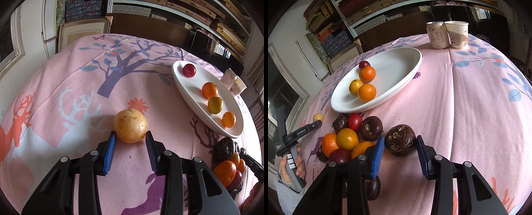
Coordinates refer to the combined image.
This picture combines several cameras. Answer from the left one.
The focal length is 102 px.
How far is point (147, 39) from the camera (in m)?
0.406
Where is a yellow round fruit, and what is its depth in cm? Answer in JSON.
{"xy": [130, 125], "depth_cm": 10.3}
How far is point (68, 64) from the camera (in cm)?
19.7
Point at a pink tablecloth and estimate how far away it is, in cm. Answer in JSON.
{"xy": [66, 92], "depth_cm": 14.9}
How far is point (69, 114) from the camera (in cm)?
12.9
